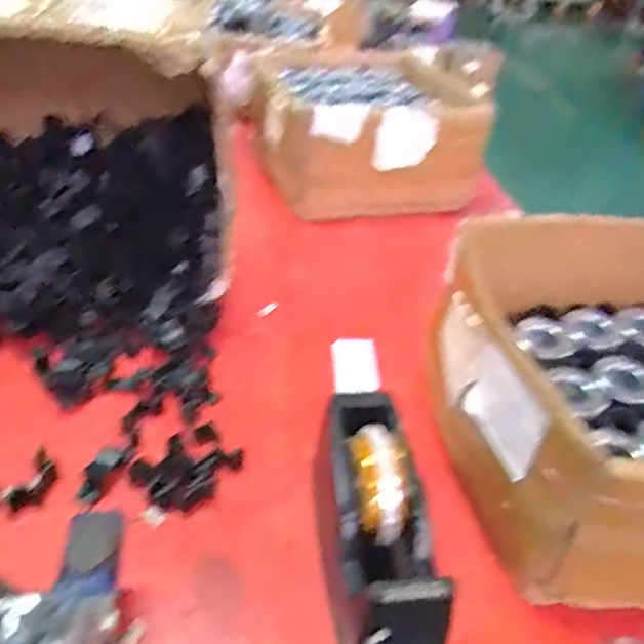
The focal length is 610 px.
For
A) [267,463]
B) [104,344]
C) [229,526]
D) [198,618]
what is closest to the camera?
[198,618]

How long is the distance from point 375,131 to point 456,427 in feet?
1.671

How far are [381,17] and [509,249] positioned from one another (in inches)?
62.31

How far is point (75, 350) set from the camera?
2.135ft

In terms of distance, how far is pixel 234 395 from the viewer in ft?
2.125

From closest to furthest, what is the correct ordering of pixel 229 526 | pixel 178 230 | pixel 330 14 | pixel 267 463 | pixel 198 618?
pixel 198 618 → pixel 229 526 → pixel 267 463 → pixel 178 230 → pixel 330 14

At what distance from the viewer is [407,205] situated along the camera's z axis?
39.04 inches

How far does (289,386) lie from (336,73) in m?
0.658

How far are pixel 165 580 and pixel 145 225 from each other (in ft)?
1.367

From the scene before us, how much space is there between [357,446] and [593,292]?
1.214 feet

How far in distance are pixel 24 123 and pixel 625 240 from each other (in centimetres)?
73.6

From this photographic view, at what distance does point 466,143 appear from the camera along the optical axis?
928mm

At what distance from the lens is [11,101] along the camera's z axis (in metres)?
0.750

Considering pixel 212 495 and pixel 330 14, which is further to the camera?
pixel 330 14

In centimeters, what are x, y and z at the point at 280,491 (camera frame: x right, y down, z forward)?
(-3.9, 15.7, 56.2)

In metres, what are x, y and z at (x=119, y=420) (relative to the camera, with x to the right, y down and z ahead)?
(-0.194, 0.095, 0.580)

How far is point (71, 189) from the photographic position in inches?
28.38

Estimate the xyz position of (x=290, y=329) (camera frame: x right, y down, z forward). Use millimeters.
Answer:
(-40, 10, 766)

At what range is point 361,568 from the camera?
441 mm

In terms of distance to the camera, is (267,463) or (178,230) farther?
(178,230)

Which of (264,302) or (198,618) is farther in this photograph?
(264,302)

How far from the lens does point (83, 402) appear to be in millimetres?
610

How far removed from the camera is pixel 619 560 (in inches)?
17.26
